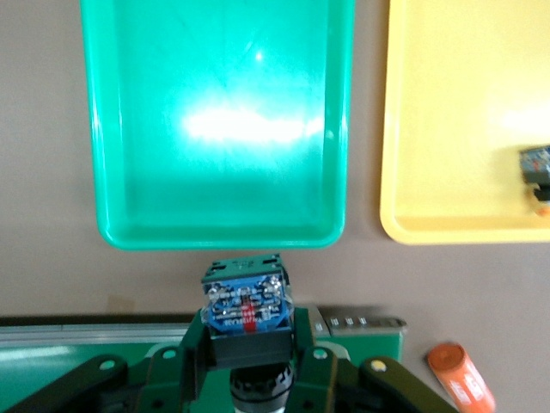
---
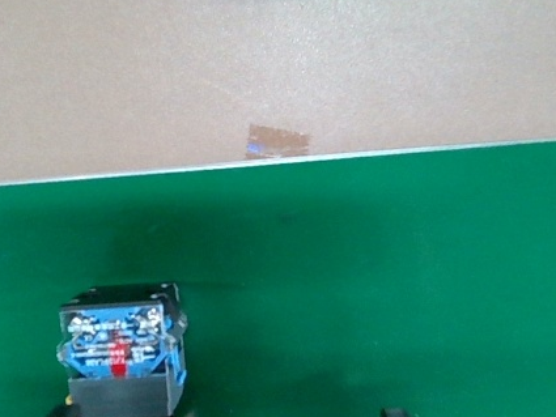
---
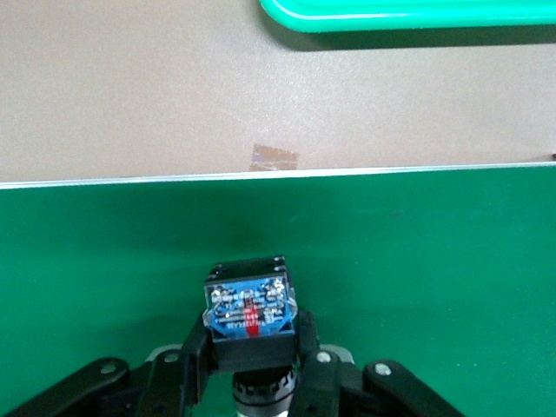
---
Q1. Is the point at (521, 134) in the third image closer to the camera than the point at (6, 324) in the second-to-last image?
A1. no

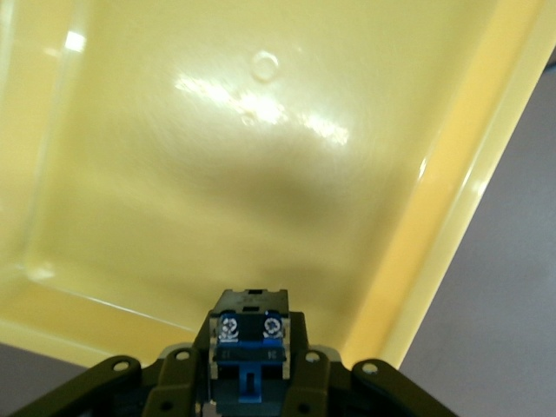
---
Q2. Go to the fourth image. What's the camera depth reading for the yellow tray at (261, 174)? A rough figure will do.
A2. about 200 mm

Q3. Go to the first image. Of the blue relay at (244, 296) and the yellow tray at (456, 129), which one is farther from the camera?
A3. the yellow tray

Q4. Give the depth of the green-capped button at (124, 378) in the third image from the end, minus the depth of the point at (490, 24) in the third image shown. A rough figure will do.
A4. -38 mm

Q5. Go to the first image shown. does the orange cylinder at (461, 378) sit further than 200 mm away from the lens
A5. yes

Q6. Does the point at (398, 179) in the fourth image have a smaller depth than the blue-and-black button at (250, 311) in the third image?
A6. no

